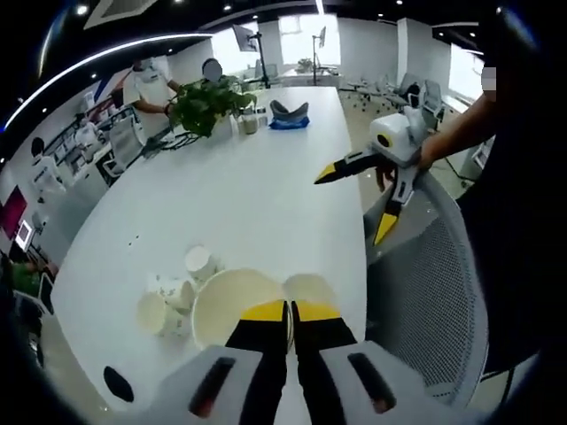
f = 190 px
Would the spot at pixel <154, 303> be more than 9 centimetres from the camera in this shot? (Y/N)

Y

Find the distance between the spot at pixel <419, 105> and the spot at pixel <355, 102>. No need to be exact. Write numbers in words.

one hundred seventy-five centimetres

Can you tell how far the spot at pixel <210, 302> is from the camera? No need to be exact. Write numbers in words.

twelve centimetres

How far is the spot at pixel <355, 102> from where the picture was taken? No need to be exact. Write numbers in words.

three hundred fifty-seven centimetres

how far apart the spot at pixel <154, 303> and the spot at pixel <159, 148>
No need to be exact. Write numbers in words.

ninety-seven centimetres

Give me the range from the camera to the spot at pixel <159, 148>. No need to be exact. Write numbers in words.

eighty-five centimetres

